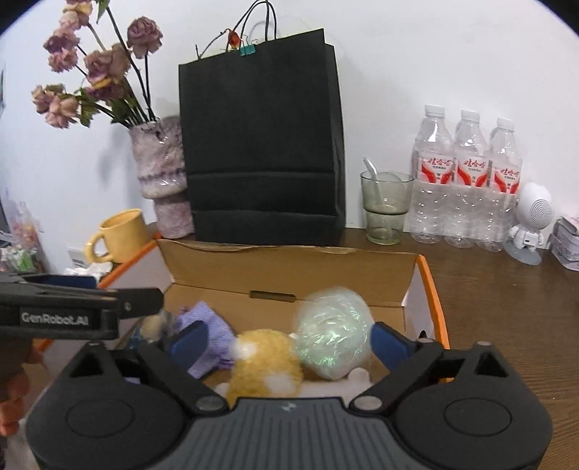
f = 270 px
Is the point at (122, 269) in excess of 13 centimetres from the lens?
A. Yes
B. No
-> A
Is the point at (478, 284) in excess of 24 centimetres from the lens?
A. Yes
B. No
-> A
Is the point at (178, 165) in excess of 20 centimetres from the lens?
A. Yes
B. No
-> A
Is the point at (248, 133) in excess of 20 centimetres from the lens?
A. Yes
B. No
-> A
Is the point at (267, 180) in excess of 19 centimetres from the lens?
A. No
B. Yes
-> B
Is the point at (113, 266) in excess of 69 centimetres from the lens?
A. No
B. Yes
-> A
